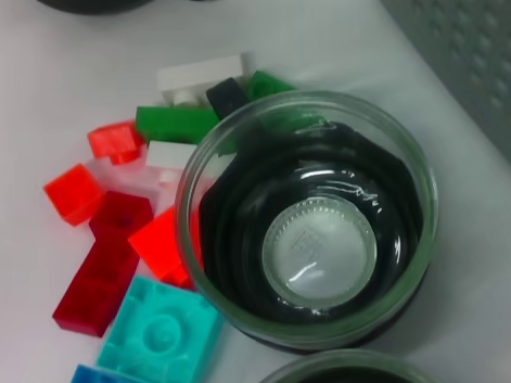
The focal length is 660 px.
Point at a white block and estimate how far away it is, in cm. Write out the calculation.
Pixel: (181, 85)
Edge pixels: (159, 91), (241, 76)
Span in the image = sqrt((241 - 159)^2 + (91 - 76)^2) = 83 px
True span: about 3.0 cm
Distance = focal length * true span / span in the image = 660 * 3.0 / 83 = 23.9 cm
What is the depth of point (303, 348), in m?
0.198
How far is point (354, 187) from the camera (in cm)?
22.2
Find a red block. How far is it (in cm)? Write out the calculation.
Pixel: (76, 194)
Edge pixels: (55, 209), (96, 182)
Span in the image = sqrt((96 - 55)^2 + (209 - 182)^2) = 49 px
True span: about 1.6 cm
Distance = focal length * true span / span in the image = 660 * 1.6 / 49 = 21.6 cm
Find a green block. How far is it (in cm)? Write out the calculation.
Pixel: (163, 124)
Edge pixels: (177, 141), (178, 107)
Span in the image = sqrt((178 - 177)^2 + (141 - 107)^2) = 34 px
True span: about 1.2 cm
Distance = focal length * true span / span in the image = 660 * 1.2 / 34 = 23.3 cm
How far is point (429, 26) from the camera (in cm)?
21.5
